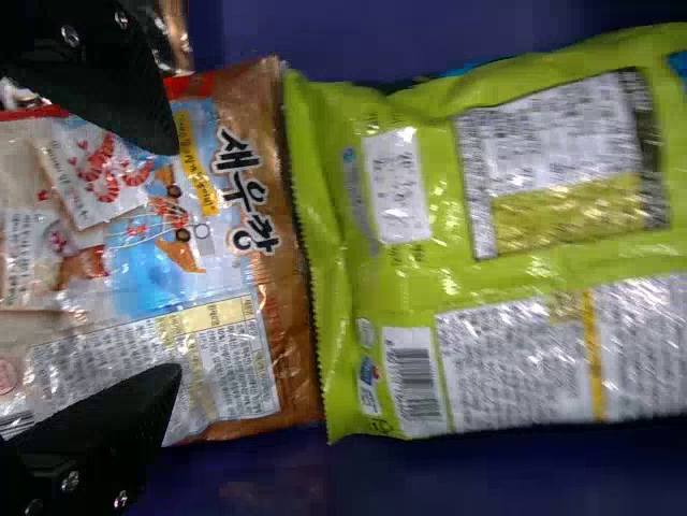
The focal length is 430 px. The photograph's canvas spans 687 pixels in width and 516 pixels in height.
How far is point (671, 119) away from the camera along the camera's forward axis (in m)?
0.15

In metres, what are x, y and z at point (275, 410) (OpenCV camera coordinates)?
(-0.034, 0.073, 0.198)

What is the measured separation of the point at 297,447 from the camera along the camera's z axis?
199mm

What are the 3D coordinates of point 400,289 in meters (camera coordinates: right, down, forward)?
(0.020, 0.013, 0.161)

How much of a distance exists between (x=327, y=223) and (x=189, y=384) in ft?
0.30

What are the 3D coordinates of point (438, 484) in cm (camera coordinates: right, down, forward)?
(3.6, 9.1, 16.6)

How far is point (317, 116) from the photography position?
6.75 inches

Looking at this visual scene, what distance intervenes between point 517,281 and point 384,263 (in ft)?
0.16

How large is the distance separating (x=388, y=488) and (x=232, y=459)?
7.6cm

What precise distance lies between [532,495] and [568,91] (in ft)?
0.49

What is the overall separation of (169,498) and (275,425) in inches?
2.09

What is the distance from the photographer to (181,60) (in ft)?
0.61

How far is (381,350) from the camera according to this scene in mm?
170

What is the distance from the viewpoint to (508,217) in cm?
15.1

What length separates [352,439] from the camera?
199 millimetres

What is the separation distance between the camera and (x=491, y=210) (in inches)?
5.93

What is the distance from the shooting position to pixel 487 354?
16.1cm

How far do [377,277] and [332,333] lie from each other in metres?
0.04
